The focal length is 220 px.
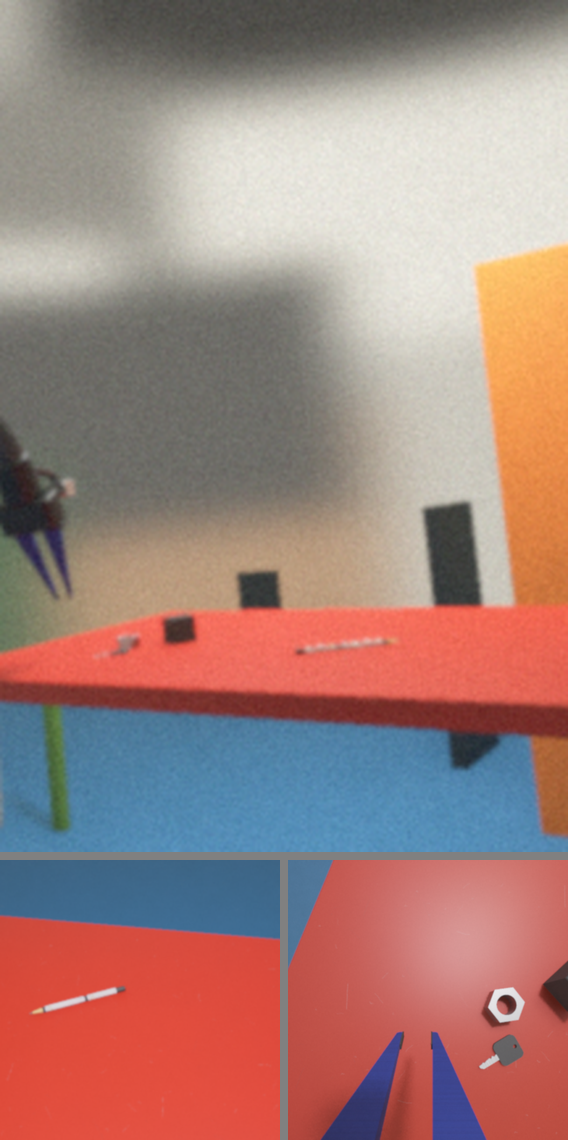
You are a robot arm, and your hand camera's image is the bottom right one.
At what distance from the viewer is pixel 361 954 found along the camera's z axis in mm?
235

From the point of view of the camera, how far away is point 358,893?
0.24 m

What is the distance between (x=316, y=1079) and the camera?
22.4 centimetres

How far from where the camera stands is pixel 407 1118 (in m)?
0.22

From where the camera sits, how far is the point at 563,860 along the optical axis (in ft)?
0.82

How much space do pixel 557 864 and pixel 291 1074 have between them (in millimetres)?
361

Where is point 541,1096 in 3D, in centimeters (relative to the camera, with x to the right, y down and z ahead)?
(11.9, 10.0, 23.1)

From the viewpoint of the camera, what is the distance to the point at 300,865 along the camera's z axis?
3.270 ft

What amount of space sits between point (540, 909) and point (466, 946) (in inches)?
3.69

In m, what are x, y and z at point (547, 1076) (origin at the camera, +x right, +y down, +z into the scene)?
(0.125, 0.080, 0.232)

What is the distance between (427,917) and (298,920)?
3.140 ft

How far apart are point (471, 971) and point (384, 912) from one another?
11.2 cm

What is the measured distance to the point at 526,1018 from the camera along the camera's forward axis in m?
0.24

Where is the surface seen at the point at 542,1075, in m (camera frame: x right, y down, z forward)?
(0.120, 0.079, 0.232)

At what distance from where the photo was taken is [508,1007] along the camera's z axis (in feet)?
0.78

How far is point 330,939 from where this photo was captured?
0.770 ft
